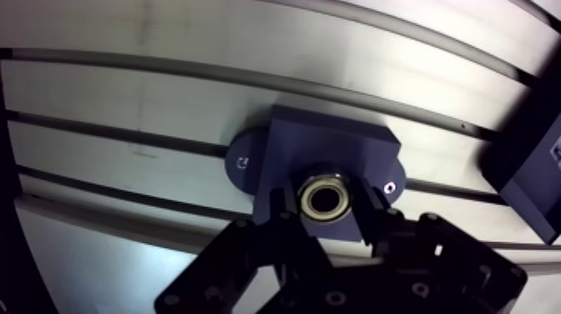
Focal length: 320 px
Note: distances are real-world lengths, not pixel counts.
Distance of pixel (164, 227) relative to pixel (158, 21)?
5.9 inches

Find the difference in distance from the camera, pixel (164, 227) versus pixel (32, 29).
2.9 inches

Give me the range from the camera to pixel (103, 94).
7.3 inches

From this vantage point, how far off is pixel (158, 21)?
6.4 inches

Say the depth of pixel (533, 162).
7.6 inches

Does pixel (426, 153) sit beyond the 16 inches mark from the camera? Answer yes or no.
No

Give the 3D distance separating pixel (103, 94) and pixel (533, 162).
12.7 inches

